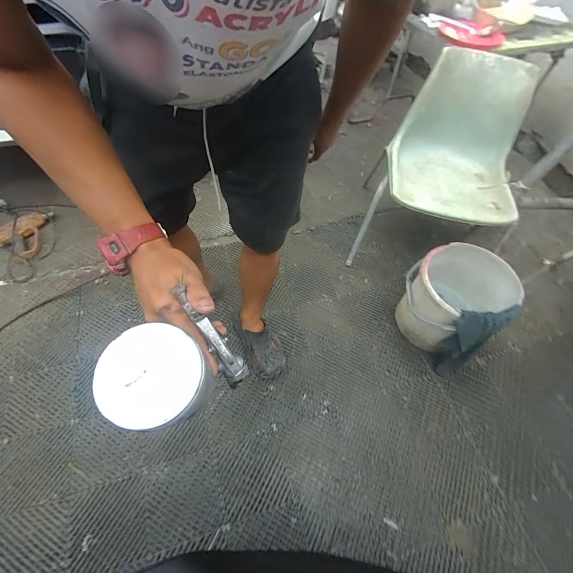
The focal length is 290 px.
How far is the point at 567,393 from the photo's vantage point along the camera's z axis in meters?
1.065

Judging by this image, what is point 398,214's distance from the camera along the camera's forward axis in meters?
1.493

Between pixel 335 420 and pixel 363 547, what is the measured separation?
1.048 feet

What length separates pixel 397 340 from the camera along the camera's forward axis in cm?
112.6

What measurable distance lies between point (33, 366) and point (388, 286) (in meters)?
1.371

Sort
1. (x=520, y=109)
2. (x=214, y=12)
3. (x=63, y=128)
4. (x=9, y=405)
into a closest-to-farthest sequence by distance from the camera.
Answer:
1. (x=214, y=12)
2. (x=63, y=128)
3. (x=9, y=405)
4. (x=520, y=109)

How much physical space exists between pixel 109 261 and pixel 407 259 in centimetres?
126.9

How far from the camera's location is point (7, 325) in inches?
41.09

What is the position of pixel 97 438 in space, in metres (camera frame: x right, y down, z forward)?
(-0.587, 0.473, 0.883)

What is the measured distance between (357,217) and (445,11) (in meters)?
0.889

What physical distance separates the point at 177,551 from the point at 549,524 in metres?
1.030

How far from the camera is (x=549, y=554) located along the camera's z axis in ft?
2.643

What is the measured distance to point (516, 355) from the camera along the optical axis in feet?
3.618

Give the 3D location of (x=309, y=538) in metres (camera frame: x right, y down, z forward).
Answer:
(0.061, 0.683, 0.785)

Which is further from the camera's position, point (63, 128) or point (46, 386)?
point (46, 386)

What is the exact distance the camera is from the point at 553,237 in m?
1.443

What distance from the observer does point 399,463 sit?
0.905 meters

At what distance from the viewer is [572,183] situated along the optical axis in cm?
166.5

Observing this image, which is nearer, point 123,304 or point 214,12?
point 214,12

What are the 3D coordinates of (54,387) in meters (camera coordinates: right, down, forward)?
(-0.780, 0.341, 0.956)

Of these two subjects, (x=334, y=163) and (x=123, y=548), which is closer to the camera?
(x=123, y=548)

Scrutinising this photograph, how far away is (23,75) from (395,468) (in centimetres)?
113.8

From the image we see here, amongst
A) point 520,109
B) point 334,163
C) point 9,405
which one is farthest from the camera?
point 334,163
